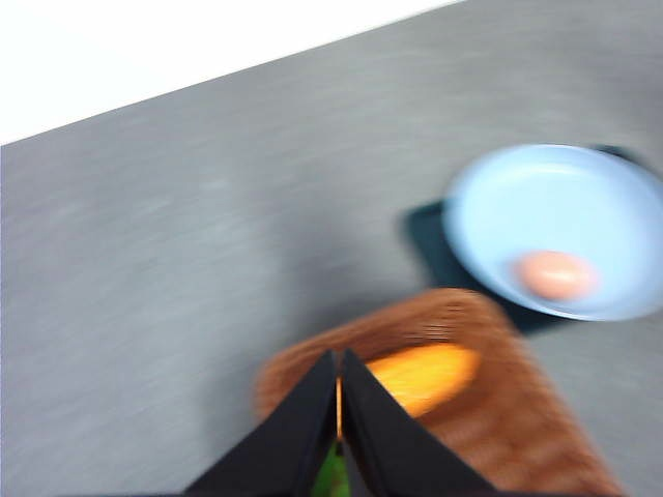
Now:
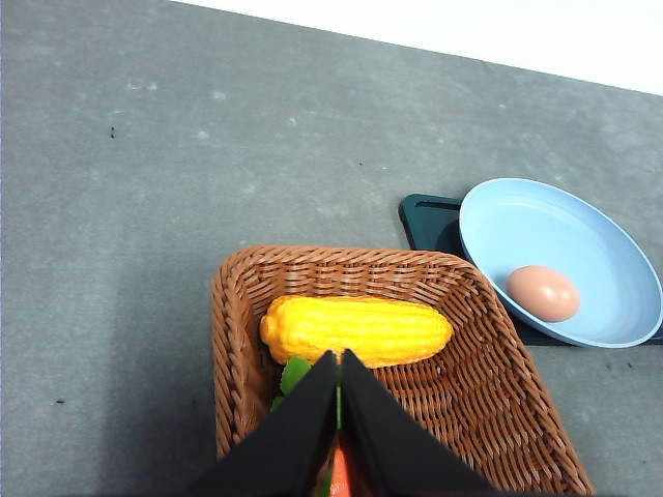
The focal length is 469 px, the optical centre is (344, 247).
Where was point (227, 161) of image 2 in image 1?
[239, 251]
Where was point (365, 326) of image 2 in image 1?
hidden
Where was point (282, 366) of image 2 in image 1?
hidden
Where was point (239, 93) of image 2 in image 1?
[228, 174]
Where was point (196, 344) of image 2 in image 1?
hidden
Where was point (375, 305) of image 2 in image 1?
[394, 369]
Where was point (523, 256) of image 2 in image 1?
[533, 229]
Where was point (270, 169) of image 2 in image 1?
[278, 242]
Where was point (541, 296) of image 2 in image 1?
[551, 282]
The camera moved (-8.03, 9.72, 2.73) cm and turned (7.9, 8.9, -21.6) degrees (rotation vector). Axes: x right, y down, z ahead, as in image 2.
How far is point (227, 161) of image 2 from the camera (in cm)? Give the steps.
In image 1: (239, 251)
Lens distortion: small
Without the rotation = (239, 251) rotated by (-7.9, -8.9, 21.6) degrees = (154, 261)
Shift in y = 261 - 161 = 100 px
Pixels from centre = 261 - 247 = 14 px
Depth = (focal length · move down - pixels from centre · move ahead) / shift = (469 · 9.72 - 14 · 2.73) / 100 = (4558.68 - 38.22) / 100 = 4520.46 / 100 = 45.2 cm
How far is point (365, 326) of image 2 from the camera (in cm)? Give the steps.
In image 1: hidden, so can't triangulate
Depth by eye ≈ 29.4 cm
